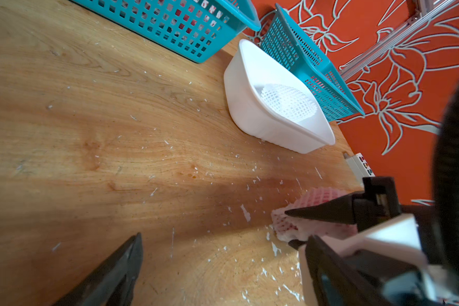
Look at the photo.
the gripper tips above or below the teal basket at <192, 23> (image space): Below.
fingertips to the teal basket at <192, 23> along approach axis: 0.210 m.
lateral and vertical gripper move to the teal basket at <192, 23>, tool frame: 0.044 m left, 0.117 m up.
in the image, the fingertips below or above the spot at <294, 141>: Below.
